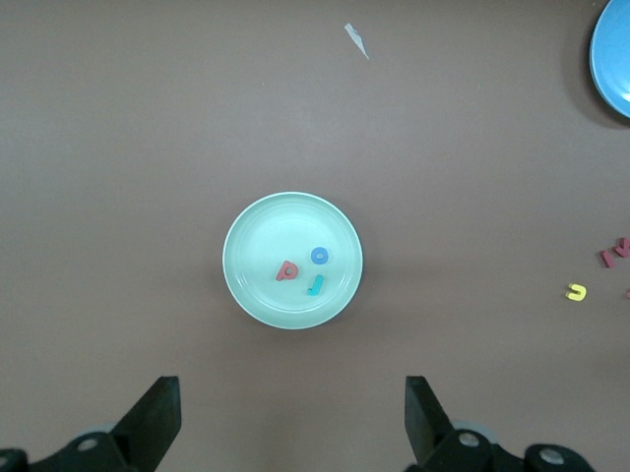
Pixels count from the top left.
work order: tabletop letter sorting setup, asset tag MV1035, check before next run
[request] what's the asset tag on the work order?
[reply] it's MV1035
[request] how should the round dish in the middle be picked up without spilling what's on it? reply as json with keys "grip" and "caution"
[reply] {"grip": "hold it by the rim and keep it level", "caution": "lift slowly so the loose pieces don't slide off"}
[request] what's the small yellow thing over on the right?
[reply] it's a small yellow piece shaped like a letter or number, a bit like a j or a hook.
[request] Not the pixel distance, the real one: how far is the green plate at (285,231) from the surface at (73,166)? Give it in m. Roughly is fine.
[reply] about 0.32 meters
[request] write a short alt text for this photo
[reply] a mint green plate holding a few small colorful letters sits on a plain surface, with two black gripper parts at the bottom edge.
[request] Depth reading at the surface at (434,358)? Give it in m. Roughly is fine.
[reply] about 0.59 meters
